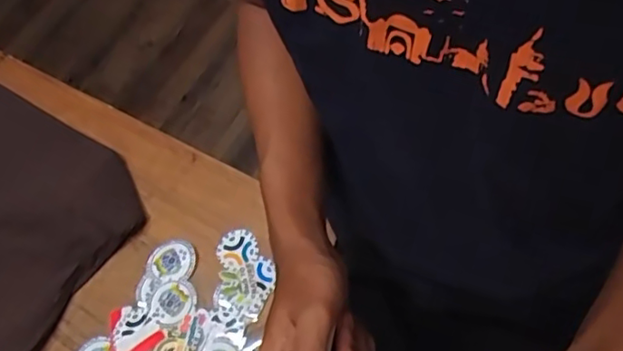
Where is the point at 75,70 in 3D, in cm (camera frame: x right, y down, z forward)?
(-72.9, -32.7, 185.7)

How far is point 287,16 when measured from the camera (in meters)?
0.39

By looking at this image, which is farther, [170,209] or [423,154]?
[170,209]

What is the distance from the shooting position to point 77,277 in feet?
2.53

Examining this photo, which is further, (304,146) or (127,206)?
(127,206)

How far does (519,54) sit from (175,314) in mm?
582

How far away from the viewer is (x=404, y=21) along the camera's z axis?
0.33m

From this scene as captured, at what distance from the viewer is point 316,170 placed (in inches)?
18.08

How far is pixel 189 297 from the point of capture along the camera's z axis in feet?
2.48

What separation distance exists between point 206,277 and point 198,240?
5.0cm

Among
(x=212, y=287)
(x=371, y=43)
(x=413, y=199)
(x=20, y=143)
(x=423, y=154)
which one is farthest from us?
(x=20, y=143)

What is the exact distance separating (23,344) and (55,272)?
3.56 inches

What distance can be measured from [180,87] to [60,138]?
98.8 centimetres

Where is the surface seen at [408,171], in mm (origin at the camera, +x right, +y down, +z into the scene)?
(71, -3, 431)

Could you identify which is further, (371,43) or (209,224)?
(209,224)

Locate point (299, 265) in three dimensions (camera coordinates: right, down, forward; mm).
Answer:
(-8, 59, 396)

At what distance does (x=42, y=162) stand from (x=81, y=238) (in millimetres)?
157

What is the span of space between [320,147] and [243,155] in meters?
1.24

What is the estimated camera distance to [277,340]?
1.236ft

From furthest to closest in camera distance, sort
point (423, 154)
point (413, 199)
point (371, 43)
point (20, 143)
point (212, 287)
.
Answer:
1. point (20, 143)
2. point (212, 287)
3. point (413, 199)
4. point (423, 154)
5. point (371, 43)

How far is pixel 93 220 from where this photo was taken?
797 millimetres

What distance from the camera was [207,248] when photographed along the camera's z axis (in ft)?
2.57

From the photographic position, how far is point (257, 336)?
2.397 ft
